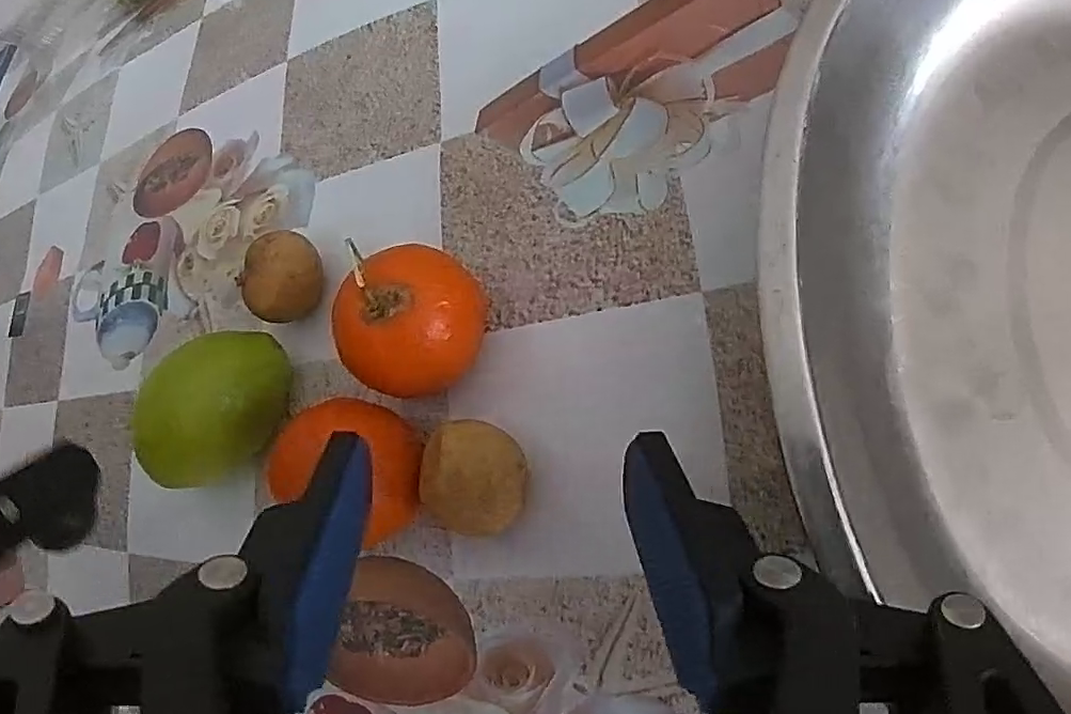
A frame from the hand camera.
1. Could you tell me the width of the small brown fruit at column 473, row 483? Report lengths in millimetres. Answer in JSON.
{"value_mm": 23}
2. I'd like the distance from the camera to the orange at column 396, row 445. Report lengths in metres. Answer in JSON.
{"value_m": 0.144}
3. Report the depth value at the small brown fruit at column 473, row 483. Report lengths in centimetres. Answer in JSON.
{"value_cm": 13.2}
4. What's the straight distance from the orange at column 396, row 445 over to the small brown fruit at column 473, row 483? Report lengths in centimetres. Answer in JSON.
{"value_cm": 2.2}
